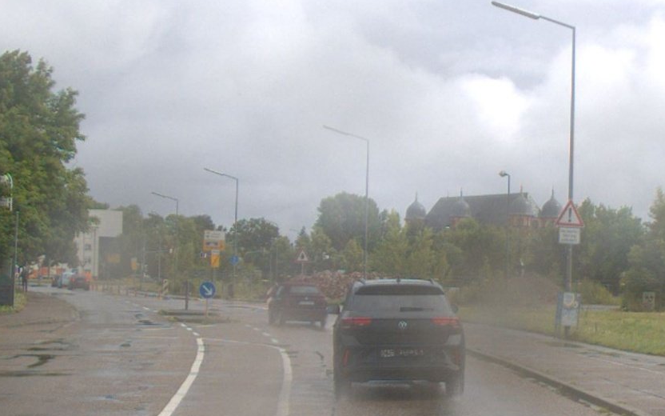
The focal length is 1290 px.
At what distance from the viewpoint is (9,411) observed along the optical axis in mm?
16100

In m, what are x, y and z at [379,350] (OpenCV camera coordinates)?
(0.59, 1.74, 16.54)

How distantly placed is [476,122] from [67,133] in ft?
150

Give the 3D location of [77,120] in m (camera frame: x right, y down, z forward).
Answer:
(-14.95, -4.87, 79.49)

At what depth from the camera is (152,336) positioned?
1814 inches

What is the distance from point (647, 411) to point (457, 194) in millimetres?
22002

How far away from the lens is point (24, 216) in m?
61.1

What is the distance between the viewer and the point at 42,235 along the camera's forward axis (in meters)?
62.5

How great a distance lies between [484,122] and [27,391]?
20.1m

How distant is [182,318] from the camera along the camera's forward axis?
4664 centimetres

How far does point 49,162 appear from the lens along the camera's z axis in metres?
71.0

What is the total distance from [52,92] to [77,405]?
64512 mm

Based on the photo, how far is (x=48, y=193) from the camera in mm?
69946

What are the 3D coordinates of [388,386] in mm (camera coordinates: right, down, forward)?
(705, 2182, 16507)

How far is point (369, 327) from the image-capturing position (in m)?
16.6

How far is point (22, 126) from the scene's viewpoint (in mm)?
70239
